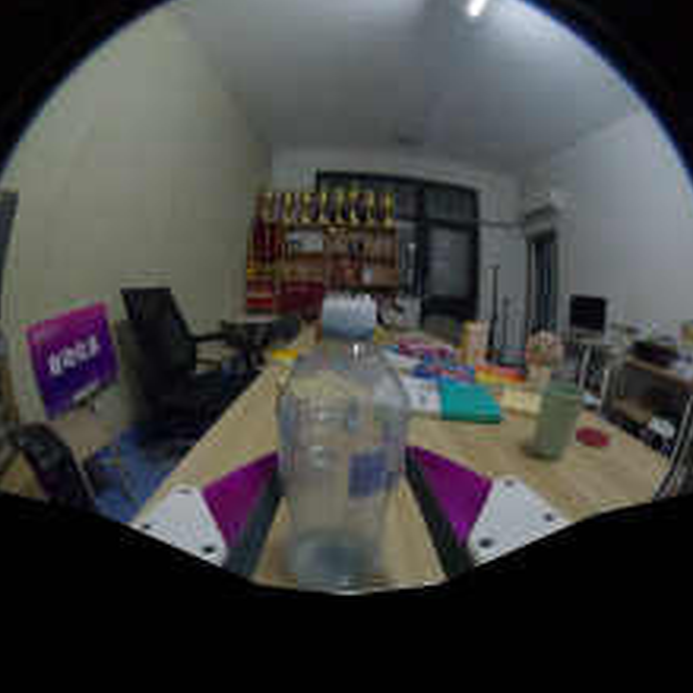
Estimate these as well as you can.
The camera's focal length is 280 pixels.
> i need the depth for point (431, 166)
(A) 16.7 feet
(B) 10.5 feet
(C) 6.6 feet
B
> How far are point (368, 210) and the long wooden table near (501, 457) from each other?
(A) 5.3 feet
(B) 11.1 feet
B
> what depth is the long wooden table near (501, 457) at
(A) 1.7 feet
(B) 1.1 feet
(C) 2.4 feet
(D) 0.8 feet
B
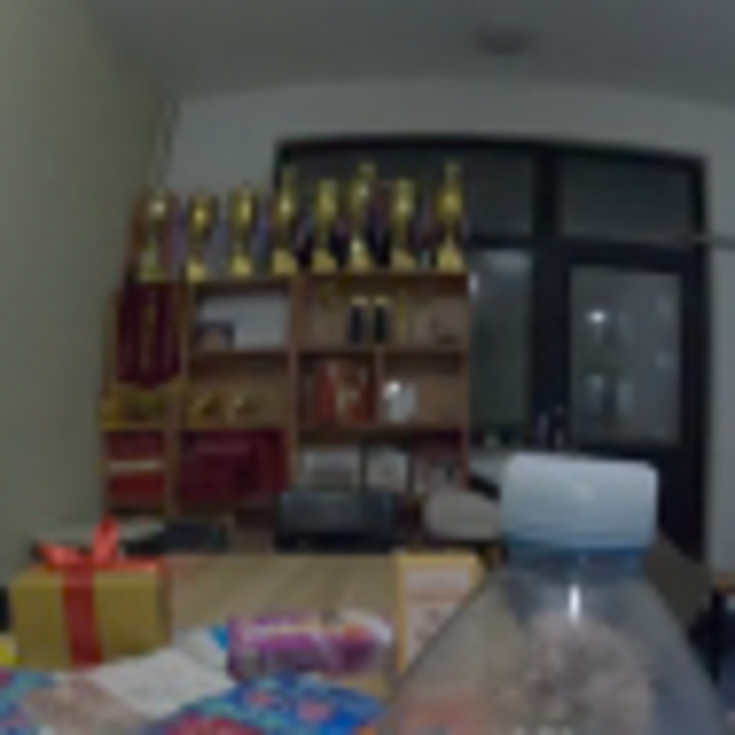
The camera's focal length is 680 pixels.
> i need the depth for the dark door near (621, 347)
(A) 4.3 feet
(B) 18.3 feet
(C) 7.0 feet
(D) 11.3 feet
D
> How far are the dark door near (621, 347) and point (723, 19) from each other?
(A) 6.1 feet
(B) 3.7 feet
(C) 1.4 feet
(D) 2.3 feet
A
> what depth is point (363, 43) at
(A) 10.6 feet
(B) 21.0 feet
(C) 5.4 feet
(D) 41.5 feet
A
